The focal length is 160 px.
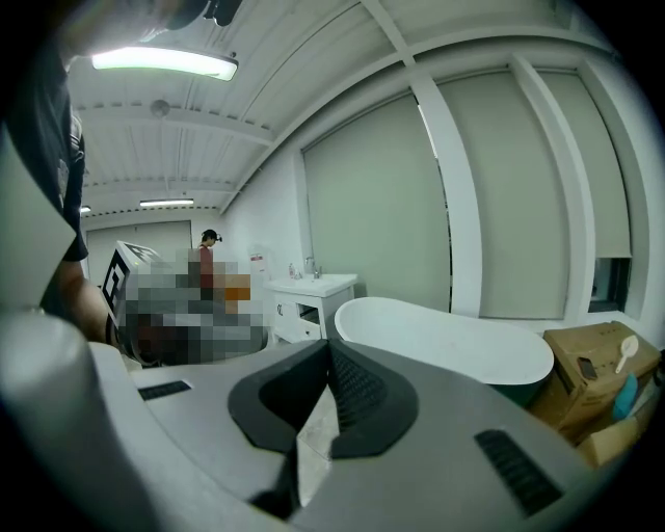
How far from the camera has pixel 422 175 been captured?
1.10 meters

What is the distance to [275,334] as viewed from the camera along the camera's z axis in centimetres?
174.9

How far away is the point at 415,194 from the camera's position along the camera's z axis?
1176 mm

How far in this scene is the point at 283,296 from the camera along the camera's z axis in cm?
148.9

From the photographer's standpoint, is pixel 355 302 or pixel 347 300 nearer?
pixel 355 302

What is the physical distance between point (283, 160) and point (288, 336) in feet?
7.77

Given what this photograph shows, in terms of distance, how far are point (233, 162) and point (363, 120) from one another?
238.5 cm

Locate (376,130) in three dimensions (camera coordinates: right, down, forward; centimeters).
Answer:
(45.6, -134.3, 126.1)

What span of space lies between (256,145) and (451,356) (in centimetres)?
342.2

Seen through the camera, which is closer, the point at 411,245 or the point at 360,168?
the point at 411,245

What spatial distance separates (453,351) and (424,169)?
139.9 centimetres

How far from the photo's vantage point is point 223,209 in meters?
4.15

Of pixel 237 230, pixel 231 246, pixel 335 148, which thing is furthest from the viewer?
pixel 231 246

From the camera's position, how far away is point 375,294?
155.5cm

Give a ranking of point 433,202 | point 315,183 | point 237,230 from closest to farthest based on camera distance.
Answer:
point 433,202
point 315,183
point 237,230

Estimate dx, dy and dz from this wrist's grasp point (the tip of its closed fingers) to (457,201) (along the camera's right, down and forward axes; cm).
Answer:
(88.0, -48.8, 76.0)

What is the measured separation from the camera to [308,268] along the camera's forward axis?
1983mm

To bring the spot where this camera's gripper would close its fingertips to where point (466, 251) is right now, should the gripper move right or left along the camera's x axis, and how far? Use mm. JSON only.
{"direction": "right", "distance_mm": 933}

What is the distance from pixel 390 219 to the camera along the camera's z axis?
1.36 meters

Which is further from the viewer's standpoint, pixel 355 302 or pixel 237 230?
pixel 237 230

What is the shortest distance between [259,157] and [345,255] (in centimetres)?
214.3

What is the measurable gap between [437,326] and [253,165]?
10.973ft

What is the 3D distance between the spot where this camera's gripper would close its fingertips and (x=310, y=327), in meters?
1.30

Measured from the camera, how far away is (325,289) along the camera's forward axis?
1.18 meters

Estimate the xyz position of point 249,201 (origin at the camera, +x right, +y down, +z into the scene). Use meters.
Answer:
(-1.682, -1.303, 2.908)

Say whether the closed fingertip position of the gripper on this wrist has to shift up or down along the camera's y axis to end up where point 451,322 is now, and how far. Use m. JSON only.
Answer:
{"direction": "down", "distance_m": 0.356}

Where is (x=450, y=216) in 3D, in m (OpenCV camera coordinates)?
(0.838, -0.333, 0.923)
